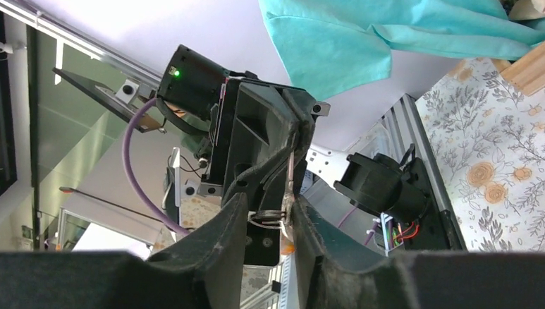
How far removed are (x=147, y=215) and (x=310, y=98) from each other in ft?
7.18

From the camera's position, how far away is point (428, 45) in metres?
0.42

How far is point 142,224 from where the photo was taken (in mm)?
2095

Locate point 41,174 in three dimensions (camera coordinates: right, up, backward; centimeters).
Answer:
(-280.7, -24.6, -365.9)

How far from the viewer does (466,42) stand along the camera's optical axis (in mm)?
411

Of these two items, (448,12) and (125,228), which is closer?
(448,12)

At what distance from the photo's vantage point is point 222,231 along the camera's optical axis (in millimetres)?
91

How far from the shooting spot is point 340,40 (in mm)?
427

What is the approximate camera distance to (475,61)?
1.811 ft

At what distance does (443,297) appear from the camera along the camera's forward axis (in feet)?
0.10

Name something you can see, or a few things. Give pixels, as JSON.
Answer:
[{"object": "ring", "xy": [268, 217]}]

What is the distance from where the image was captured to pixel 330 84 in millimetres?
466

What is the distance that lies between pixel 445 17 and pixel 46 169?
429.5 centimetres

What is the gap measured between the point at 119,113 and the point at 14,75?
9.362 feet

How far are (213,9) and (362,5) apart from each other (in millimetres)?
339

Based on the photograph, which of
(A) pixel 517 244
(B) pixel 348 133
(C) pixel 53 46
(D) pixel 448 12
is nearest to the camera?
(A) pixel 517 244

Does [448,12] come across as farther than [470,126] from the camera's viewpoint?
No

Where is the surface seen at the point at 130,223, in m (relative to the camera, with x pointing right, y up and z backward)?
(-0.982, -0.474, -2.078)
